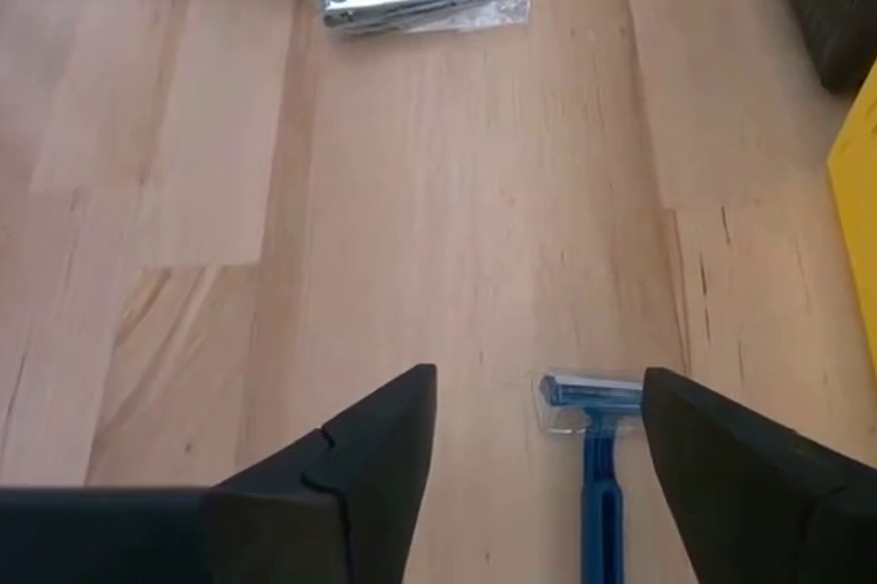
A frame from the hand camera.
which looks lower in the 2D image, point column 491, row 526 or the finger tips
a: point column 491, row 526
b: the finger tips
a: point column 491, row 526
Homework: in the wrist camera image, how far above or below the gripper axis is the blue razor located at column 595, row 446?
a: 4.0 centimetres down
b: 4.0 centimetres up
a: 4.0 centimetres down
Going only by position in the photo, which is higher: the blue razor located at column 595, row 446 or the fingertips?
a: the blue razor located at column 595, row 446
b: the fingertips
b: the fingertips
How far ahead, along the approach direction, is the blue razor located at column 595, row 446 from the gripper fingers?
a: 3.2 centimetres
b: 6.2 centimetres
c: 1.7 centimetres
a: 3.2 centimetres
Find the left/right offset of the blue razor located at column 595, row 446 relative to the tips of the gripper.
1.7 centimetres to the right
